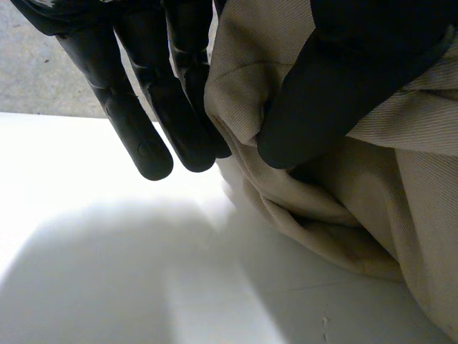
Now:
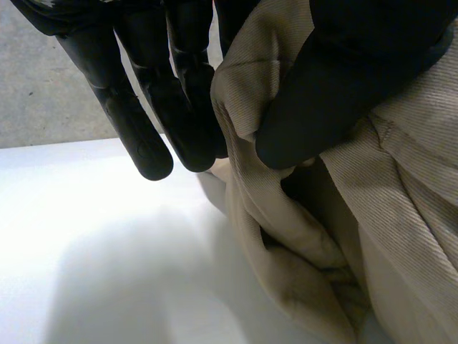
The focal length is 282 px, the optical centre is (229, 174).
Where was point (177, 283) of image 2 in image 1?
[157, 272]
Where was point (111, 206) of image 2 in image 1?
[105, 181]
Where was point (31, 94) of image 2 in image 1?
[46, 61]
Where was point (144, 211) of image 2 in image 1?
[138, 191]
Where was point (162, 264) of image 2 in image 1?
[144, 248]
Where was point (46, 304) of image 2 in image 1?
[2, 271]
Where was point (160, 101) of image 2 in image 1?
on the gripper
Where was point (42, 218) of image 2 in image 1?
[28, 182]
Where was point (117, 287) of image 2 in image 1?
[88, 266]
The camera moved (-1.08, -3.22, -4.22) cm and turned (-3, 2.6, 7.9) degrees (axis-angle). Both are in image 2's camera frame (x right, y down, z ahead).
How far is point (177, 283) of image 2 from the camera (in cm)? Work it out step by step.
Same point in image 1: (157, 272)
Lens distortion: small
Without the rotation = (157, 272) rotated by (3, -2.6, -7.9) degrees = (158, 267)
Parallax in x = 158 − 177 = -19 px
Pixels from centre = 158 − 229 = -71 px
Depth = (focal length × move right − pixels from centre × move ahead) / parallax = (282 × (-1.08) − (-71) × (-4.22)) / (-19) = (-304.56 − 299.62) / (-19) = -604.18 / (-19) = 31.8 cm
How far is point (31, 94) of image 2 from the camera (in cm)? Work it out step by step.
Same point in image 1: (46, 61)
Lens distortion: small
Without the rotation = (46, 61) rotated by (3, -2.6, -7.9) degrees = (7, 68)
Parallax in y = 68 − 94 = -26 px
Pixels from centre = 68 − 174 = -106 px
Depth = (focal length × move down − pixels from centre × move ahead) / parallax = (282 × (-3.22) − (-106) × (-4.22)) / (-26) = (-908.04 − 447.32) / (-26) = -1355.36 / (-26) = 52.1 cm
